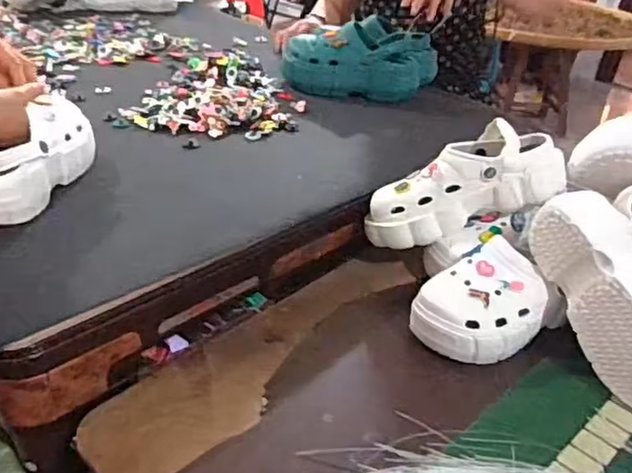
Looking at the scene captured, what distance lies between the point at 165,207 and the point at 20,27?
834 mm

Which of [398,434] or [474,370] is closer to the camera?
[398,434]

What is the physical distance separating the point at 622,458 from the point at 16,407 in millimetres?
609

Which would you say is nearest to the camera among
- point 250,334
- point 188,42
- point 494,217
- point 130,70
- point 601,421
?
point 601,421

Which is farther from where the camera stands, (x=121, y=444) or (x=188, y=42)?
(x=188, y=42)

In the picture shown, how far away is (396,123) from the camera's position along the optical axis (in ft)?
3.396

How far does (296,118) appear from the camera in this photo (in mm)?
1048

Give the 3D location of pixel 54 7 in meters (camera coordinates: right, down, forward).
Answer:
(-0.641, -0.562, 1.507)

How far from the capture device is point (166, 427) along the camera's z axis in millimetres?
611

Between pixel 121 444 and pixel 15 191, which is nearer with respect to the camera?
pixel 121 444

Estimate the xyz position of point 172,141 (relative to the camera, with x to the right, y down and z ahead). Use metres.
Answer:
(-0.219, -0.145, 0.939)

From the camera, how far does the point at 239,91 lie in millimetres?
1128

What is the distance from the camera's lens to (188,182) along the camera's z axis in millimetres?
835

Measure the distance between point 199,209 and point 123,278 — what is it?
153 mm

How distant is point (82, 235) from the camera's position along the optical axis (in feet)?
2.358

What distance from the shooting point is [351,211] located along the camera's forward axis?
0.872 m

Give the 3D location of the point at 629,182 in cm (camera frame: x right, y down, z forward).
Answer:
(38.5, -6.7, 75.4)

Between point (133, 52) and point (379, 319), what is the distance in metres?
0.834

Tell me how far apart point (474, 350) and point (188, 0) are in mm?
1354

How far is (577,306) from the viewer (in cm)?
71.2

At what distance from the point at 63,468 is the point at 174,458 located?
0.504 ft

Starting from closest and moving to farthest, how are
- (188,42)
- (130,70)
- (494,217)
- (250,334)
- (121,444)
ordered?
(121,444), (250,334), (494,217), (130,70), (188,42)

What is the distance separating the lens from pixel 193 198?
809mm
